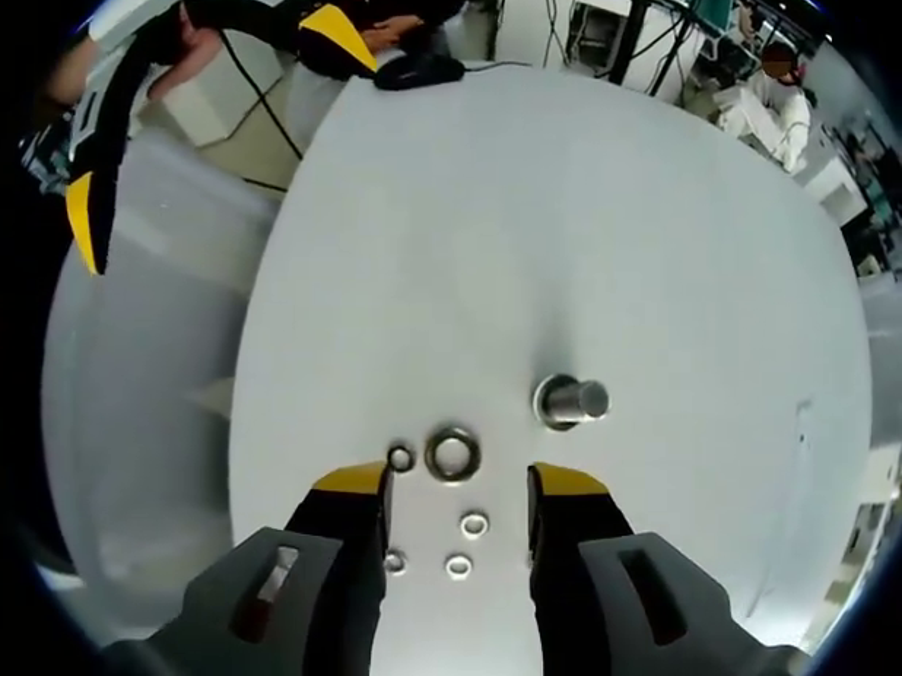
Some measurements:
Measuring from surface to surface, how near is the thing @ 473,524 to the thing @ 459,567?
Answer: 1 cm.
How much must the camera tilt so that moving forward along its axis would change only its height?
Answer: 14 deg.
